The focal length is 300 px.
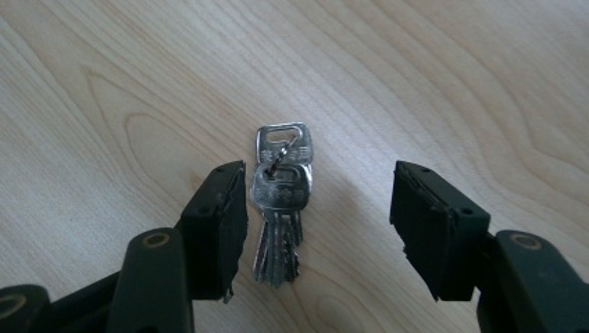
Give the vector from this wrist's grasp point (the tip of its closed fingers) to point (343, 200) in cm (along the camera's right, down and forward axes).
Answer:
(1.4, 0.9, 2.4)

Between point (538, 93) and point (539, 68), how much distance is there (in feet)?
0.041

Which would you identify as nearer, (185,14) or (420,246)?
(420,246)

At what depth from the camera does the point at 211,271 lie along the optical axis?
0.235ft

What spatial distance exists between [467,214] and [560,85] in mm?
124

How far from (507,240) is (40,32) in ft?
0.653

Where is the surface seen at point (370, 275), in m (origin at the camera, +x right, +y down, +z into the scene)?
(0.034, 0.049, 0.134)

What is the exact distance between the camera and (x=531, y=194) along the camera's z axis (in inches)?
5.45

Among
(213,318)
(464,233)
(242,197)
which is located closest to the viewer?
(464,233)

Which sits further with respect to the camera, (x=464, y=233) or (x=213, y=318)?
(x=213, y=318)

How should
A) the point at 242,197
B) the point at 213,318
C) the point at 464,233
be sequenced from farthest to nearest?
the point at 213,318 → the point at 242,197 → the point at 464,233

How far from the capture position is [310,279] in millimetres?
133

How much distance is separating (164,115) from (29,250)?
83 mm

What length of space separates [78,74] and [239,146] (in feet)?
0.273

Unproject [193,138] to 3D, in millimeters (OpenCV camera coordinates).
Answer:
(-46, -13, 138)

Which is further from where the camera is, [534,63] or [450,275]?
[534,63]

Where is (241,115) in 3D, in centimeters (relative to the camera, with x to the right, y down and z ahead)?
(-2.4, -2.3, 13.9)

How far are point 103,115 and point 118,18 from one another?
0.048 meters

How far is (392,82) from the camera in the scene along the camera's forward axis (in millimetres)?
142

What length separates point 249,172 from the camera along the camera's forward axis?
5.39 inches

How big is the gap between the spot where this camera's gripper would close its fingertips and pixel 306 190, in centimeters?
1.5

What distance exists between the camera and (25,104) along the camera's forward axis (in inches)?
5.43

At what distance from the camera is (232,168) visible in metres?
0.093

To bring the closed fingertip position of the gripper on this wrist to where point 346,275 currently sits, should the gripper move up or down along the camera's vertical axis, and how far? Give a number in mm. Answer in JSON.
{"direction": "down", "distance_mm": 42}

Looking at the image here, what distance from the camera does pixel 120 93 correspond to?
0.457 feet

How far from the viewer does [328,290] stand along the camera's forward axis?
0.435ft

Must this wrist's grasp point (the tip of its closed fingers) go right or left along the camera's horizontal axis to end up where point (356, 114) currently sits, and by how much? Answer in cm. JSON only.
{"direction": "right", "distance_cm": 2.0}
